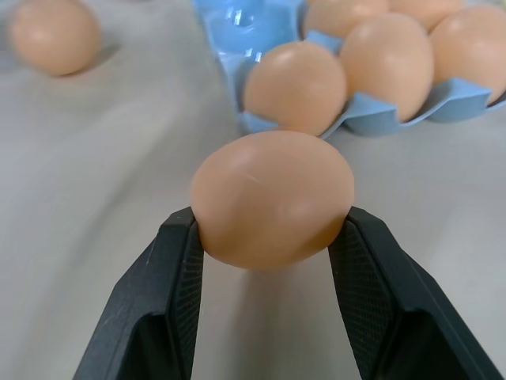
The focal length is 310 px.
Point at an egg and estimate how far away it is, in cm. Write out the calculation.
Position in the image: (273, 195)
Endpoints: (196, 220), (353, 176)
Size in pixels = √((353 - 196)² + (220 - 176)²) = 163 px
Physical size ≈ 4.4 cm
Depth = focal length × physical size / size in pixels = 310 × 4.4 / 163 = 8.4 cm
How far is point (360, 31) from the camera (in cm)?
13.7
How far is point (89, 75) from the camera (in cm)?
19.0
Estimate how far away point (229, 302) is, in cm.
10.1
